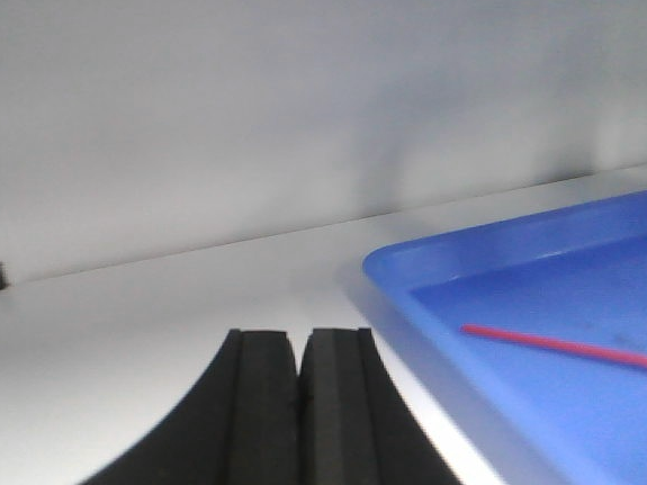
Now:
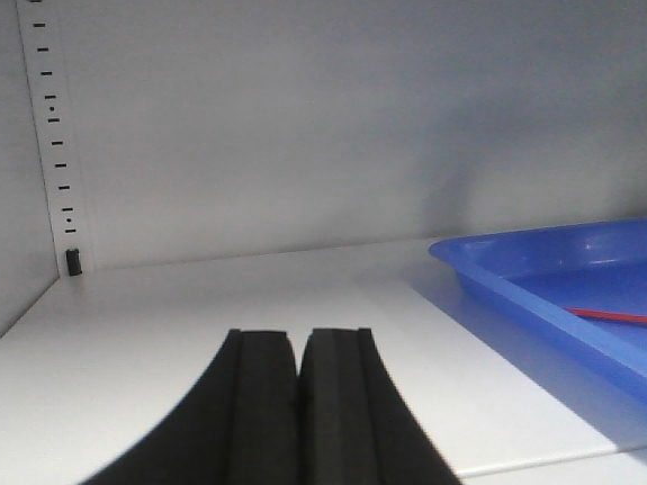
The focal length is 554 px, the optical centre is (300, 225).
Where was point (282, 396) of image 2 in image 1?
on the gripper
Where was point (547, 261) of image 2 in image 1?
[473, 260]
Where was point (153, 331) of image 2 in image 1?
[86, 373]
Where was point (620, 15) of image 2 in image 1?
out of view
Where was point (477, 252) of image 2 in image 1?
[407, 259]
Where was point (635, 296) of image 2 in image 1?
[552, 301]
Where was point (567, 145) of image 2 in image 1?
[497, 116]
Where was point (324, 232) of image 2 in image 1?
[259, 220]
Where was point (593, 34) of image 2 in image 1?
[524, 0]
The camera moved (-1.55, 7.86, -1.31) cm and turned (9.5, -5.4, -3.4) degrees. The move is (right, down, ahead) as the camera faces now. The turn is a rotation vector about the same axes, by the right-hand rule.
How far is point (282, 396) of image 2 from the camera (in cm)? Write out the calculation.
Match in image 1: it moves with the camera, so can't triangulate
Estimated depth ≈ 9.0 cm
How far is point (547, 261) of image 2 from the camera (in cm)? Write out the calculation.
Match in image 1: (473, 260)
Lens distortion: small
With the camera's turn undone = (473, 260) rotated by (-9.5, 5.4, 3.4) degrees = (532, 370)
Shift in y = 370 − 261 = 109 px
Pixels from centre = 370 − 225 = 145 px
Depth = (focal length × move down − pixels from centre × move ahead) ÷ shift = (554 × 7.86 − 145 × (-1.31)) ÷ 109 = (4354.44 − (-189.95)) ÷ 109 = 4544.39 ÷ 109 = 41.7 cm
